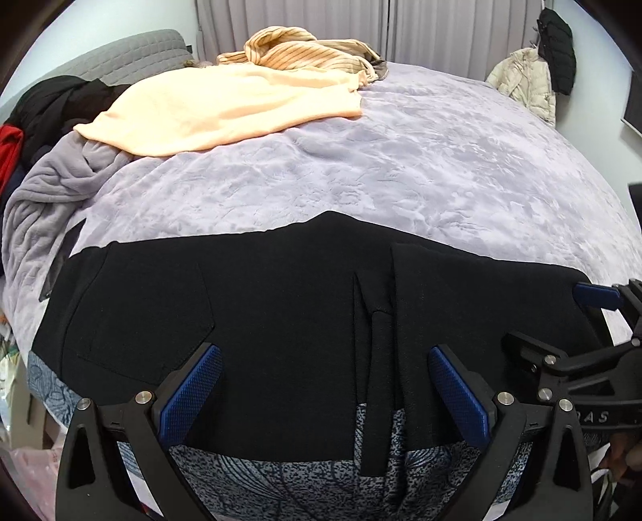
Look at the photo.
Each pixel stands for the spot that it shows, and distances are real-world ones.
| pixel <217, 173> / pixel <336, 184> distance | 0.16 metres |
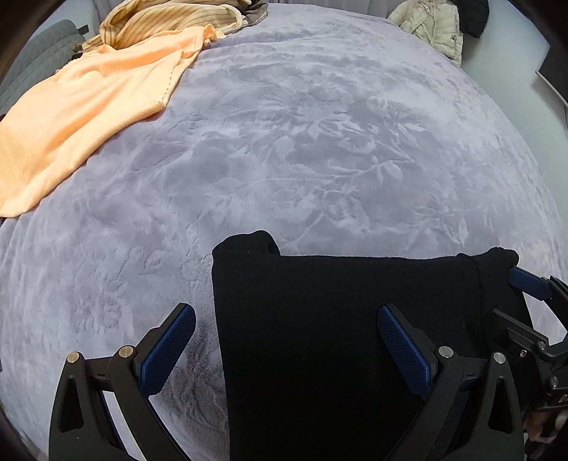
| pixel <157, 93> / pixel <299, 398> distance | 0.35 metres |
